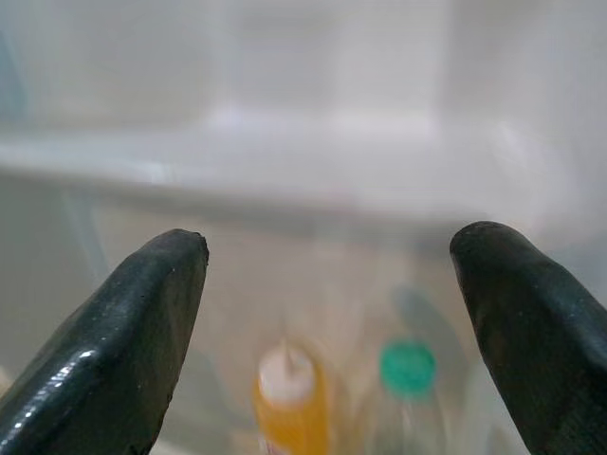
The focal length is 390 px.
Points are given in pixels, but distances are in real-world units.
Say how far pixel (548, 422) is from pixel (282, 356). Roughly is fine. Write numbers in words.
twenty centimetres
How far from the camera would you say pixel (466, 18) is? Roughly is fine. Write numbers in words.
thirteen centimetres
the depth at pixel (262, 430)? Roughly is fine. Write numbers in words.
twenty-six centimetres
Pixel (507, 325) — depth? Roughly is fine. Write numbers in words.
eight centimetres
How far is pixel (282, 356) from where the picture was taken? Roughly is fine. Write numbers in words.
twenty-five centimetres
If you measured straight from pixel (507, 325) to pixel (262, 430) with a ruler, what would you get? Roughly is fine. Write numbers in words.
twenty-three centimetres
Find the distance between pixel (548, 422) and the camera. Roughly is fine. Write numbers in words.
six centimetres
